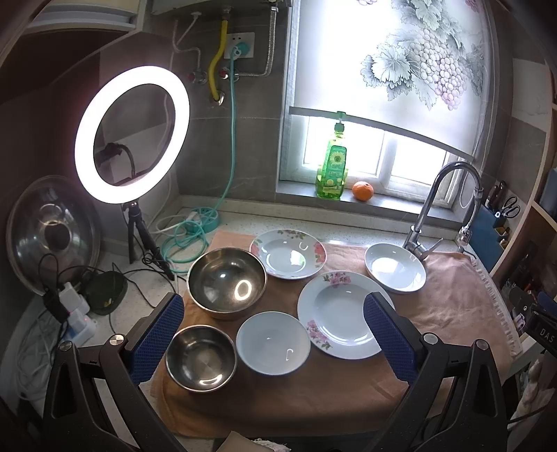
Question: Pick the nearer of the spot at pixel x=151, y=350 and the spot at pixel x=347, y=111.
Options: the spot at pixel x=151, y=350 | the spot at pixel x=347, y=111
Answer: the spot at pixel x=151, y=350

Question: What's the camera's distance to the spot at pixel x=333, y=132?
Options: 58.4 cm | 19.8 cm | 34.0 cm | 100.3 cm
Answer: 58.4 cm

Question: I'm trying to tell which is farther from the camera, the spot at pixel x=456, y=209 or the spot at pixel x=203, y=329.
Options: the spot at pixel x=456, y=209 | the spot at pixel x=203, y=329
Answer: the spot at pixel x=456, y=209

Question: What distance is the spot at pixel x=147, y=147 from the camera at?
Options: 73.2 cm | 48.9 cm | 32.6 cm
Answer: 48.9 cm

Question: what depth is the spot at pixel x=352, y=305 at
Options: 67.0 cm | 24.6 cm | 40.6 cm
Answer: 40.6 cm

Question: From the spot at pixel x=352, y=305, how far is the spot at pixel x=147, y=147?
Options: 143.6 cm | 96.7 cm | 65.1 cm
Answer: 65.1 cm

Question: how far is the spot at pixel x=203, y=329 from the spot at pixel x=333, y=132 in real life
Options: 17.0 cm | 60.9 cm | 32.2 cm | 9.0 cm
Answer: 60.9 cm

